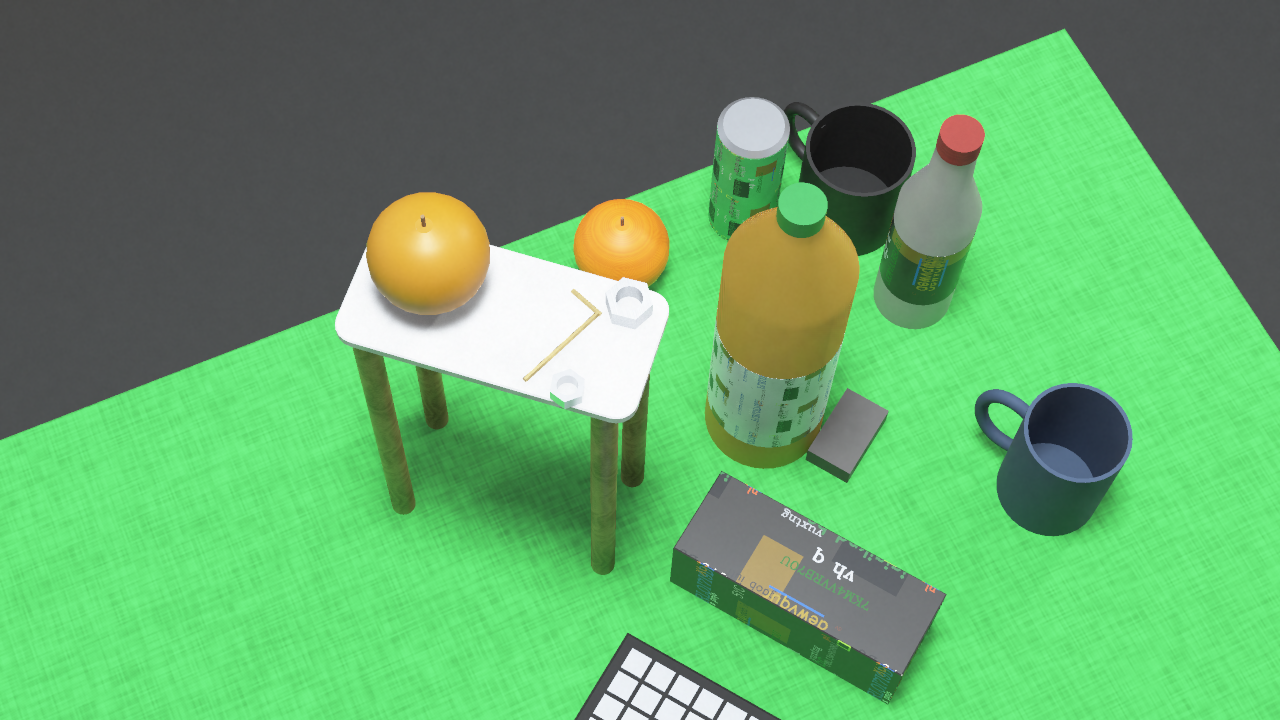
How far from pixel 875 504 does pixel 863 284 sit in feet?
0.601

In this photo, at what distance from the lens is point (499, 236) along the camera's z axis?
223.1cm

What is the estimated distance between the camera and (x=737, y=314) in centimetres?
125.8

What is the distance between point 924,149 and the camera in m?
1.571

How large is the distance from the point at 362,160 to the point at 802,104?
897mm

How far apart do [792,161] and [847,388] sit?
0.695 feet

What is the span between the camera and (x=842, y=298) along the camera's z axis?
1241 millimetres

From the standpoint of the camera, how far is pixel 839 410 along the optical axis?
1.449 metres

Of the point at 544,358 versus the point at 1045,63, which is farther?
the point at 1045,63

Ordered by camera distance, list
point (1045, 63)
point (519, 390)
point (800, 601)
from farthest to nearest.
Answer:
1. point (1045, 63)
2. point (800, 601)
3. point (519, 390)

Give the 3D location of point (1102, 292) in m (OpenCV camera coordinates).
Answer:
(0.359, -0.052, 1.518)

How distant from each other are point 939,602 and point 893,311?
25.5 cm

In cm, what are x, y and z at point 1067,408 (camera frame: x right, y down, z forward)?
(30.6, 3.5, 140.0)

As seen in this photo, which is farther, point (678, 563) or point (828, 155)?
point (828, 155)

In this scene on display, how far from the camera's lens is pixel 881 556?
4.655ft

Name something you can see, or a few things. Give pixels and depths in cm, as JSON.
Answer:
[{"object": "mug", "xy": [855, 164], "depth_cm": 155.3}, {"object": "hex key", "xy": [568, 338], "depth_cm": 117.4}]

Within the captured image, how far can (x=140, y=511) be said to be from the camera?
1.422 m

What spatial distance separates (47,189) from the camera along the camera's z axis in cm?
224.6
